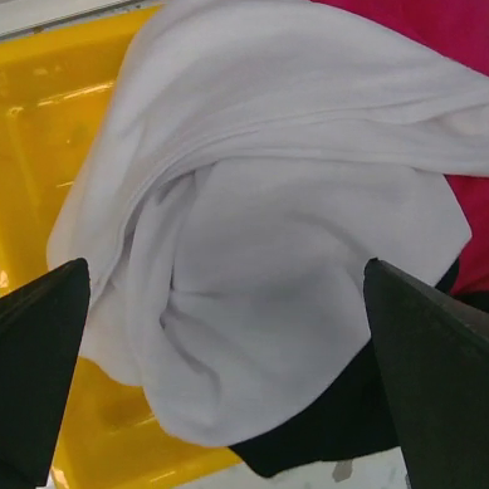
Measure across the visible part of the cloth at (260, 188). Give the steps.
Real size ≈ 20.9 cm
Edge pixels: (107, 373), (392, 31)
Size in pixels = √((392 - 107)² + (373 - 31)²) = 445 px
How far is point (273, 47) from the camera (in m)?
0.209
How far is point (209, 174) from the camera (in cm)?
19.5
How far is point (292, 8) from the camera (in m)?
0.212
